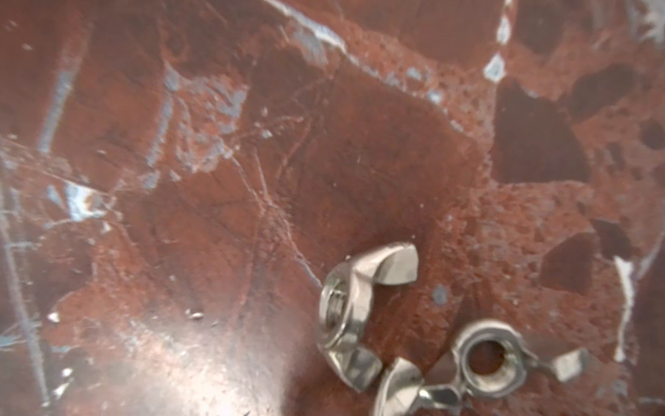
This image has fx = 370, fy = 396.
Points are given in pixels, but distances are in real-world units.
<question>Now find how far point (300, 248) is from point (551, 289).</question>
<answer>7.0 cm.</answer>
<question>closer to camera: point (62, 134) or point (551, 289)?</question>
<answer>Point (551, 289).</answer>
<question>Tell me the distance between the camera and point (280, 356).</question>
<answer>10.5 cm.</answer>
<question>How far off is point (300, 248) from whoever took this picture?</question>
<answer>10.5 cm.</answer>
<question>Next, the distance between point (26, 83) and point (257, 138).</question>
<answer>6.8 cm.</answer>
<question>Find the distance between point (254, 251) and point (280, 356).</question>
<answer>2.9 cm.</answer>
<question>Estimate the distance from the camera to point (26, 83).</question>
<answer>11.9 cm.</answer>
